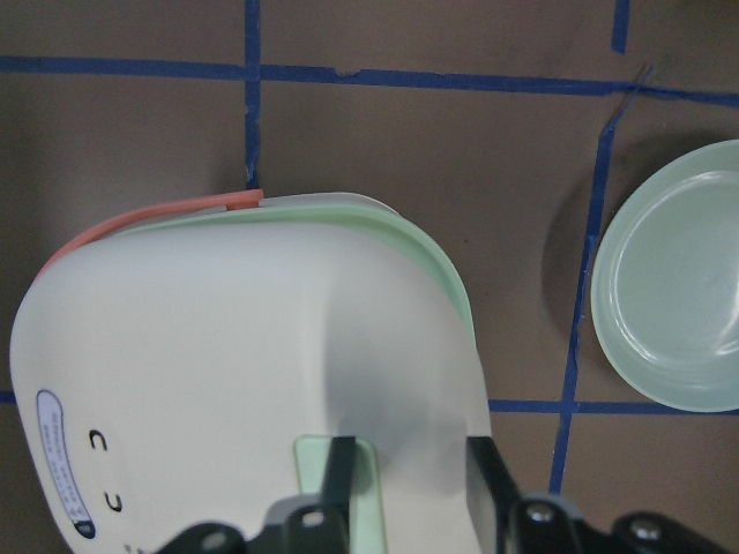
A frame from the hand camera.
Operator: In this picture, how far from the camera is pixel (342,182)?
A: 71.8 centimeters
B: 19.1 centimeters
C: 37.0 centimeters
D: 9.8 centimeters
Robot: C: 37.0 centimeters
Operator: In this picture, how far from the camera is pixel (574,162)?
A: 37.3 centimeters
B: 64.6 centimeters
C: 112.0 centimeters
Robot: A: 37.3 centimeters
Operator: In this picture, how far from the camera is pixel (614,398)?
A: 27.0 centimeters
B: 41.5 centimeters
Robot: B: 41.5 centimeters
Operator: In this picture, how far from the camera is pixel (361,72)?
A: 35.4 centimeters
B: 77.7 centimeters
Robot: A: 35.4 centimeters
